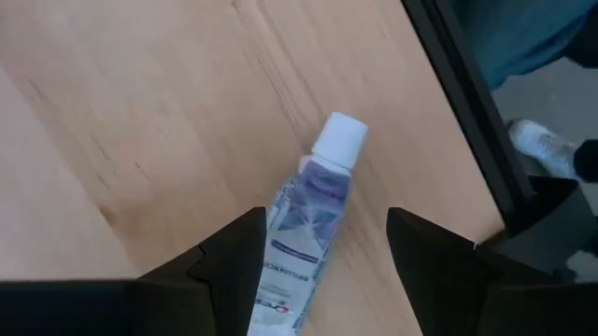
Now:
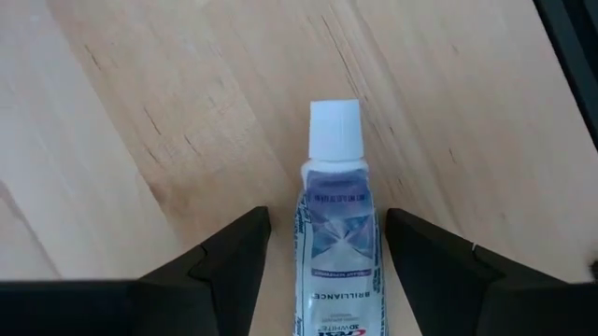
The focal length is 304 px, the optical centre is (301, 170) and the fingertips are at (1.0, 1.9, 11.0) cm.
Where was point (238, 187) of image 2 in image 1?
[186, 205]
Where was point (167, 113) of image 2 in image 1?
[116, 141]
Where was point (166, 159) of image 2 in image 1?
[115, 182]
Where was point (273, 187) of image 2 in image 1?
[221, 207]
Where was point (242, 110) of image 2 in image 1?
[189, 137]
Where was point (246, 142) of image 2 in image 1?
[194, 166]
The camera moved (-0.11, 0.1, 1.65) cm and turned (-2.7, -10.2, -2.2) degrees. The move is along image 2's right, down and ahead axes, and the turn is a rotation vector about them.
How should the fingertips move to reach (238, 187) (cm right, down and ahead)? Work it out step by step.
In image 1: (186, 205)
Lens distortion: small
Corrected for the turn = (186, 205) rotated by (2.7, 10.2, 2.2) degrees = (244, 186)
Parallax in x = 244 − 238 = 6 px, too small to triangulate
Depth ≈ 10.1 cm
Right of the camera = (x − centre x) × depth ÷ focal length = (238 − 301) × 10.1 ÷ 304 = -2.1 cm
Down from the camera = (y − centre y) × depth ÷ focal length = (187 − 170) × 10.1 ÷ 304 = 0.6 cm
From the fingertips = (right, down, depth) − fingertips = (-2.1, 0.6, 10.1) − (1.0, 1.9, 11.0) = (-3.1, -1.3, -0.9) cm
Between the fingers? maybe
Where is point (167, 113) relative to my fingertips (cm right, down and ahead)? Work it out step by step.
In image 1: (116, 141)
Lens distortion: small
Corrected for the turn = (116, 141) rotated by (2.7, 10.2, 2.2) degrees = (184, 124)
Parallax in x = 184 − 167 = 17 px
Pixels from centre = 184 − 301 = -117 px
Depth = (focal length × move right − pixels from centre × move ahead) ÷ parallax = (304 × (-0.11) − (-117) × 1.65) ÷ 17 = (-33.44 − (-193.05)) ÷ 17 = 159.61 ÷ 17 = 9.4 cm
Right of the camera = (x − centre x) × depth ÷ focal length = (167 − 301) × 9.4 ÷ 304 = -4.1 cm
Down from the camera = (y − centre y) × depth ÷ focal length = (113 − 170) × 9.4 ÷ 304 = -1.8 cm
From the fingertips = (right, down, depth) − fingertips = (-4.1, -1.8, 9.4) − (1.0, 1.9, 11.0) = (-5.1, -3.7, -1.6) cm
Between the fingers? no
